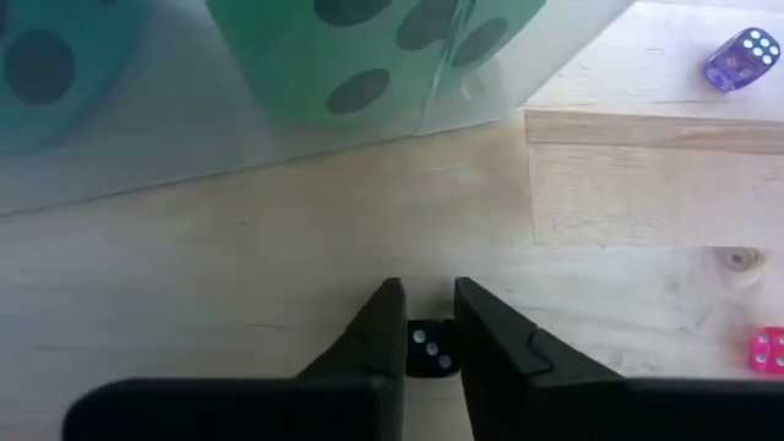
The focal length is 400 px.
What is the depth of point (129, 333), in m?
0.100
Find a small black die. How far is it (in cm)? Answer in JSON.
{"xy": [428, 350], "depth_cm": 9.8}
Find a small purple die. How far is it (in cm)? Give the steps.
Location: (739, 58)
Endpoints: (727, 42), (757, 79)
Apparent span = sqrt((757 - 727)^2 + (79 - 42)^2) = 48 px
Physical span ≈ 1.5 cm
Distance = focal length * physical span / apparent span = 400 * 1.5 / 48 = 12.5 cm
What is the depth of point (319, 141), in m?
0.109
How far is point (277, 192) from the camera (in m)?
0.110
